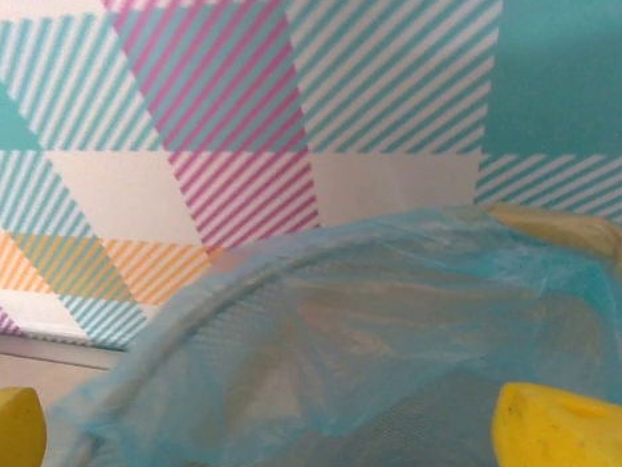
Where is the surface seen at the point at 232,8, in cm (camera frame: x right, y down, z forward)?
(-3.5, -10.0, 22.7)

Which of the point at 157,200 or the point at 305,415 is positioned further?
the point at 157,200

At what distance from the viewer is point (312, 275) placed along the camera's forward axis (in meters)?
0.194

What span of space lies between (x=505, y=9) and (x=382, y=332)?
0.136 metres

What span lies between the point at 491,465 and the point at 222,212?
0.203m

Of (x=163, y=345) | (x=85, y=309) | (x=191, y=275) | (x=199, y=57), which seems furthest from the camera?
(x=85, y=309)

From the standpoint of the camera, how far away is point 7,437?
0.257ft

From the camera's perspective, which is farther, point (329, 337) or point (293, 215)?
point (293, 215)

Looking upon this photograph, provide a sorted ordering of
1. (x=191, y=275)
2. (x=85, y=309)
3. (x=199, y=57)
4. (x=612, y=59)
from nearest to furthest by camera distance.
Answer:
(x=612, y=59) < (x=199, y=57) < (x=191, y=275) < (x=85, y=309)

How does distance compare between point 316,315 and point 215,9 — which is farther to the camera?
point 215,9

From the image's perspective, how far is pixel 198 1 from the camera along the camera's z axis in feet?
0.744

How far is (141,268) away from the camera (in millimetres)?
405

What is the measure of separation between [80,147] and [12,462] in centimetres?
26.7

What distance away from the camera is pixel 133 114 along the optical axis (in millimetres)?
284

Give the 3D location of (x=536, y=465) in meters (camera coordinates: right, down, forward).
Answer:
(0.035, 0.036, 0.085)

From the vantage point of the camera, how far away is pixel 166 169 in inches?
12.35

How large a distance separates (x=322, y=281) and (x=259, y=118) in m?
0.115

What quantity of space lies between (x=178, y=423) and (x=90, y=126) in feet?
0.658

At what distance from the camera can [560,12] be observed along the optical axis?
209 millimetres

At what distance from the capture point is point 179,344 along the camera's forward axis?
0.174 m

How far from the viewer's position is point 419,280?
0.196 metres

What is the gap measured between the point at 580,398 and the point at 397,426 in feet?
0.445

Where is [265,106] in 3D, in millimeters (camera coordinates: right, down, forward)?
(-23, -65, 266)
